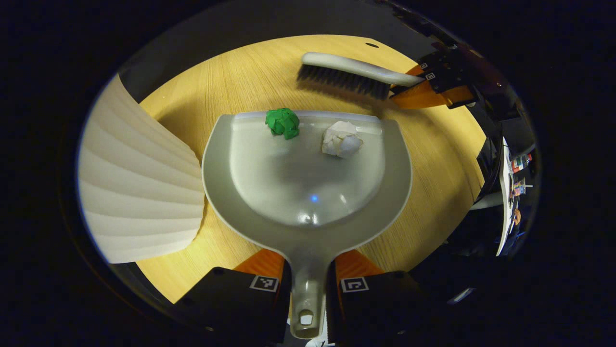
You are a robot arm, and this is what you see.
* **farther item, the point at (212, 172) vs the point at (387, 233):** The point at (387, 233)
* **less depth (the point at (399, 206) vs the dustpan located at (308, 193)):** The point at (399, 206)
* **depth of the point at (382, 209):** 128 millimetres
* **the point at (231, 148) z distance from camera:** 156 millimetres
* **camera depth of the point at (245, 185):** 152 millimetres
